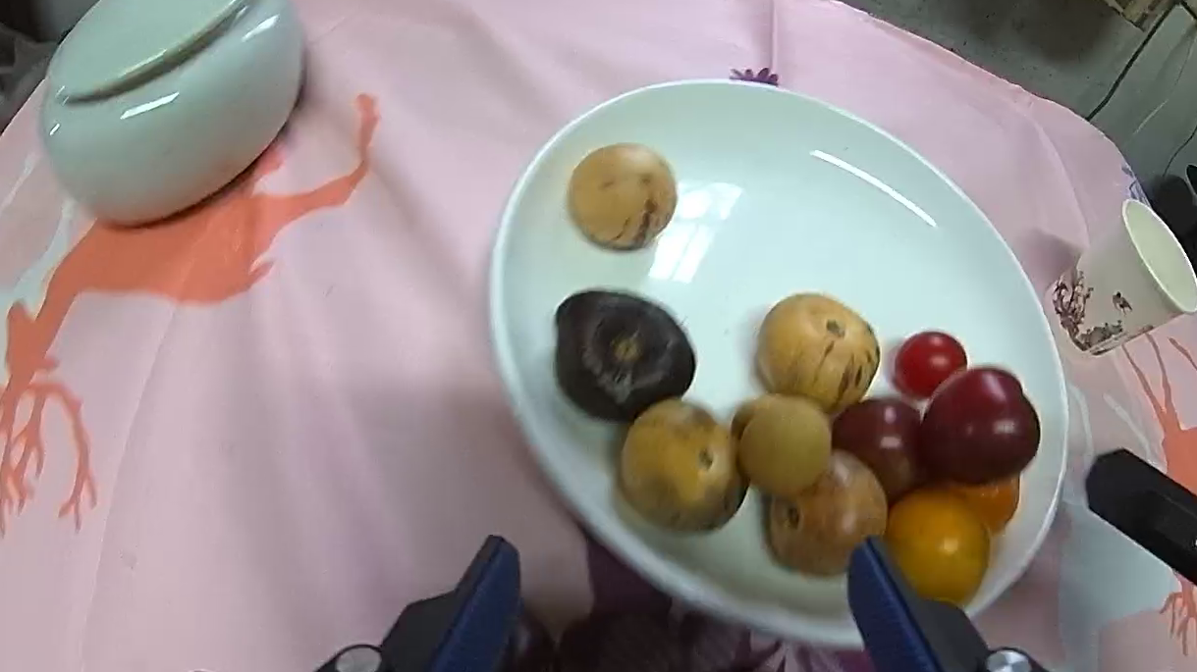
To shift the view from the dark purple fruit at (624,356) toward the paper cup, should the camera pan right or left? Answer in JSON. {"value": "right"}
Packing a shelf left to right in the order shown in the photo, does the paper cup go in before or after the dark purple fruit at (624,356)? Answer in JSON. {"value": "after"}
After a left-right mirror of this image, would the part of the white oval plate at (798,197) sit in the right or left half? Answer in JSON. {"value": "left"}
